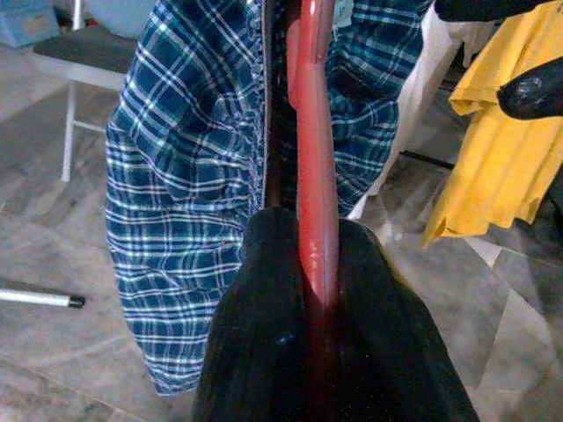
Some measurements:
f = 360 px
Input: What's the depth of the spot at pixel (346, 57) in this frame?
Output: 16.5 centimeters
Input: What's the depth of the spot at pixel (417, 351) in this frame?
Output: 5.6 centimeters
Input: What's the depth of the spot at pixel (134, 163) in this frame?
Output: 19.1 centimeters
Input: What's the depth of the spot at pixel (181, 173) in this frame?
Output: 18.5 centimeters
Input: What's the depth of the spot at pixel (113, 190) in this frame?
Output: 20.2 centimeters
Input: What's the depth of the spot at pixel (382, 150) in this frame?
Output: 20.1 centimeters
